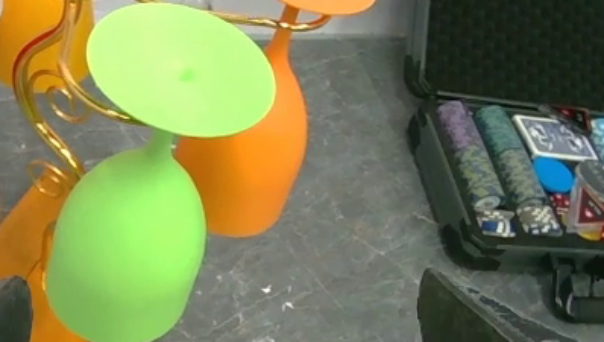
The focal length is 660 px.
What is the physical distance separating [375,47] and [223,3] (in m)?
0.223

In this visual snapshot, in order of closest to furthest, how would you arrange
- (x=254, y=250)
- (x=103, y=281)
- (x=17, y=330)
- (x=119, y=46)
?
(x=17, y=330) → (x=119, y=46) → (x=103, y=281) → (x=254, y=250)

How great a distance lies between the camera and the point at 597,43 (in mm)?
880

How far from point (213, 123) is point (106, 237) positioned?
0.092 m

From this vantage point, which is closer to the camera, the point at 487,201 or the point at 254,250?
the point at 254,250

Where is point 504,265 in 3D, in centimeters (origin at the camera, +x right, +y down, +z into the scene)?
(20.8, 9.8, 69.9)

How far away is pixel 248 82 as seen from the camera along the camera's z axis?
10.28 inches

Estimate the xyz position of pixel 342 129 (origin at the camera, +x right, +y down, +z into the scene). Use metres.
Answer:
(0.045, -0.048, 0.786)

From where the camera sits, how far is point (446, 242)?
2.338 feet

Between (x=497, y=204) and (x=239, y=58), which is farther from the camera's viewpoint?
(x=497, y=204)

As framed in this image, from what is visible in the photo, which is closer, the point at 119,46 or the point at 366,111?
the point at 119,46

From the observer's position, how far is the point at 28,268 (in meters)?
0.521

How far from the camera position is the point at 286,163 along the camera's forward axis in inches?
14.60

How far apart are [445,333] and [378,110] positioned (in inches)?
28.06

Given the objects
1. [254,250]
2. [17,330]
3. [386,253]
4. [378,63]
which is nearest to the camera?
[17,330]

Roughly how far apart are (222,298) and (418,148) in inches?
12.41

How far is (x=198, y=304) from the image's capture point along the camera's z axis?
0.575m

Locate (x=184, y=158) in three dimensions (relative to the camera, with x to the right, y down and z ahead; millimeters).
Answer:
(-70, -7, 384)

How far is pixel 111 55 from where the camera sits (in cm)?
24.4

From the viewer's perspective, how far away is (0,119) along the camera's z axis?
63.7cm

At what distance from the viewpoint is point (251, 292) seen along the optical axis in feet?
1.974

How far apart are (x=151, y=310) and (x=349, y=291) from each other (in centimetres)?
34.6

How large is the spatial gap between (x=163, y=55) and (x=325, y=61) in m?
0.617
